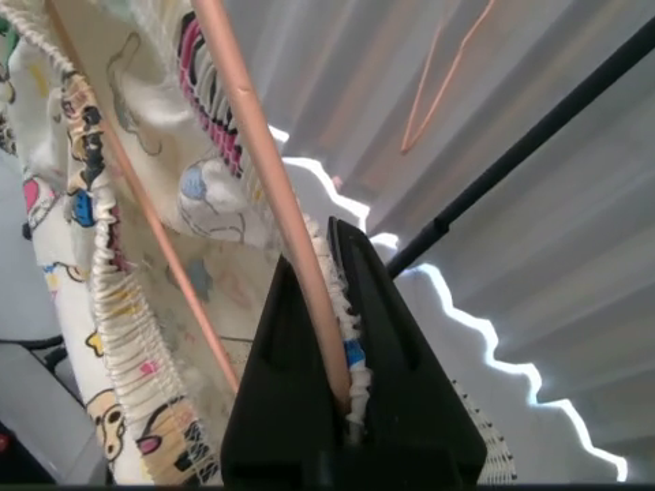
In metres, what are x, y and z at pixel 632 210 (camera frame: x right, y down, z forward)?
(0.678, -0.078, 1.044)

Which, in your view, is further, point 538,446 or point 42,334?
point 538,446

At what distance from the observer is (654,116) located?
92.1 centimetres

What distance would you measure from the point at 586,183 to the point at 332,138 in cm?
71.7

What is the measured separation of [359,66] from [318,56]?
138 mm

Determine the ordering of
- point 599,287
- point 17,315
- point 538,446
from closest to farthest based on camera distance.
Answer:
1. point 17,315
2. point 599,287
3. point 538,446

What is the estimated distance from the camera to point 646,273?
109.9 cm

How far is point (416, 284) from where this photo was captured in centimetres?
154.6

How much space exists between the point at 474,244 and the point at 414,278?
259 mm

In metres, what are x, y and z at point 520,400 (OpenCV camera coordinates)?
(0.624, 0.503, 1.491)

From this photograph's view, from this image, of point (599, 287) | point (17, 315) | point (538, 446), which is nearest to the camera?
point (17, 315)

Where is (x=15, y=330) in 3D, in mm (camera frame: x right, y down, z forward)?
(-728, 200, 967)

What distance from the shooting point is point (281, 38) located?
1333 millimetres

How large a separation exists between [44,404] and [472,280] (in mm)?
1195

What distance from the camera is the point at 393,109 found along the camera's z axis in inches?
49.59

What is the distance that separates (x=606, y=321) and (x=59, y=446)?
1300 mm

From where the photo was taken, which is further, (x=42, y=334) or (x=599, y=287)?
(x=599, y=287)

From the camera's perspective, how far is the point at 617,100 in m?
0.941

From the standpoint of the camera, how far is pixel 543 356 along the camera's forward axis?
4.626 feet

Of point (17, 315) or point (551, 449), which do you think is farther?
point (551, 449)

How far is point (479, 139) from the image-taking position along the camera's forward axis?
1.172m

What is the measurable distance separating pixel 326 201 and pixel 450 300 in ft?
1.774

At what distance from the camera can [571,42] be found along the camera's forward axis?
92.7 cm
